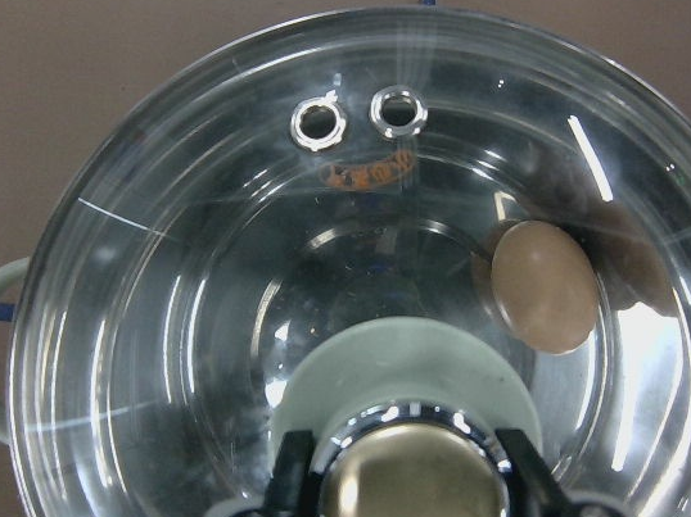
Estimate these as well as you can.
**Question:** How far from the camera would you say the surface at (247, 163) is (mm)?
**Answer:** Approximately 221 millimeters

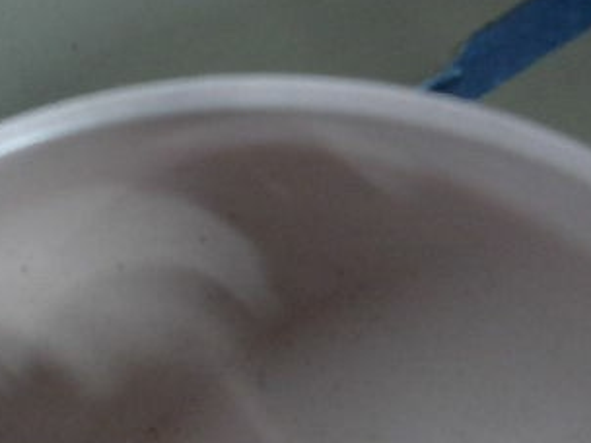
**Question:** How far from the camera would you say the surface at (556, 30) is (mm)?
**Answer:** Approximately 161 millimeters

